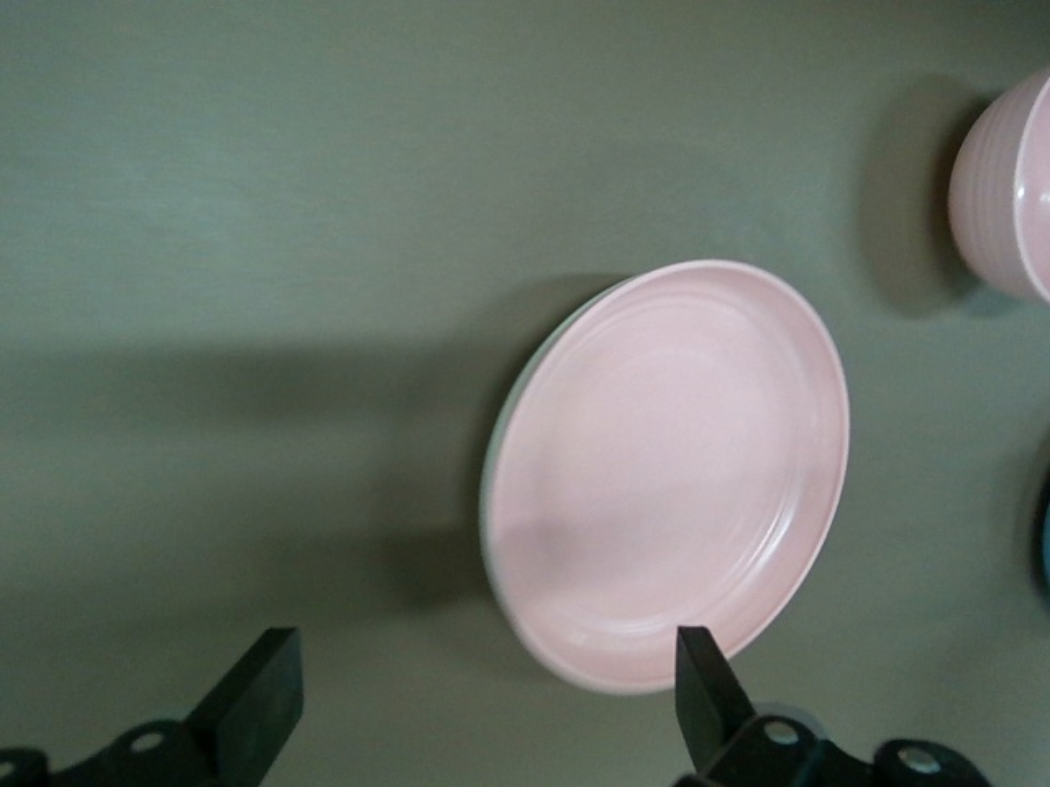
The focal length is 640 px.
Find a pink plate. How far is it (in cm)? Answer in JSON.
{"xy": [665, 463], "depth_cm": 30.3}
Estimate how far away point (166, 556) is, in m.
0.227
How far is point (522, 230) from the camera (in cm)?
26.3
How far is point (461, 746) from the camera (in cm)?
28.9
